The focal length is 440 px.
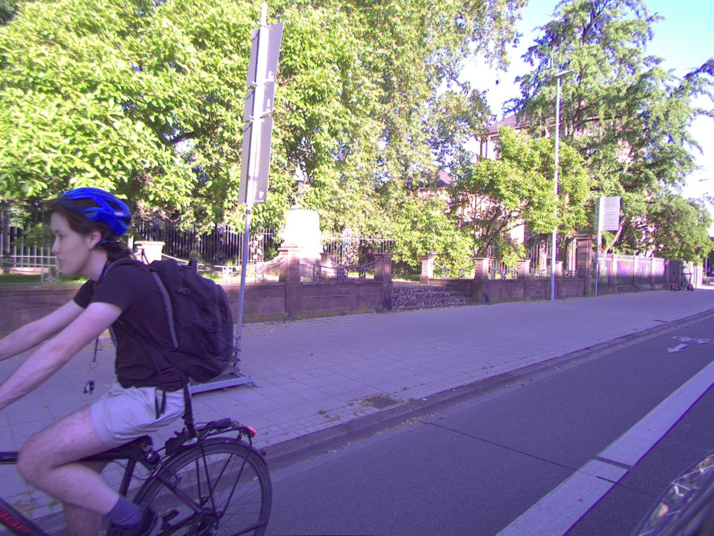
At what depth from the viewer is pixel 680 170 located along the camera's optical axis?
97.9ft

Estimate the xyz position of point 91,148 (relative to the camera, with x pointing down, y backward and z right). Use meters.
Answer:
(-1.41, -5.23, -3.26)

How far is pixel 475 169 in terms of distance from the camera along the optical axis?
60.5 feet

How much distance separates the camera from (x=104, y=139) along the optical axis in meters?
5.34

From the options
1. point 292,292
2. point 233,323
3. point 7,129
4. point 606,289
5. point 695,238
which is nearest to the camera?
point 7,129

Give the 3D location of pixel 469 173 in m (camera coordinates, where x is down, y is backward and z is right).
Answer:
(-3.88, -19.30, 4.79)

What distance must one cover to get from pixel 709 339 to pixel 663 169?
67.4 ft

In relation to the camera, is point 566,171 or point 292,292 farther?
point 566,171

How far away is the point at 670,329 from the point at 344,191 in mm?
17670

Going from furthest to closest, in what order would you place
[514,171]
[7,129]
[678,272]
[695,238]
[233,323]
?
[695,238] → [678,272] → [514,171] → [233,323] → [7,129]

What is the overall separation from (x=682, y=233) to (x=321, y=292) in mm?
35078

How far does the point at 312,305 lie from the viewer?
9.78 metres

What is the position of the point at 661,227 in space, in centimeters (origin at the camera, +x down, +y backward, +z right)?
(-322, -3830, 2509)

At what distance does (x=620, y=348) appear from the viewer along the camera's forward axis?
8.41 meters

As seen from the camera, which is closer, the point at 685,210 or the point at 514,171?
the point at 514,171

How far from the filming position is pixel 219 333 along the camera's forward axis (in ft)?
24.1

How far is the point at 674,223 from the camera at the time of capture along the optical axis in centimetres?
3490

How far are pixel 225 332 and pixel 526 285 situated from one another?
12.7 meters

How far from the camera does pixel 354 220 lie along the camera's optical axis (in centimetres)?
3125

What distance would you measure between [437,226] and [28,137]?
15870 millimetres

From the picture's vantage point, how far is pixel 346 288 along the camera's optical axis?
10521 millimetres

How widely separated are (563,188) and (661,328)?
9.12 meters

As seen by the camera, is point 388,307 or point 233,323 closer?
point 233,323
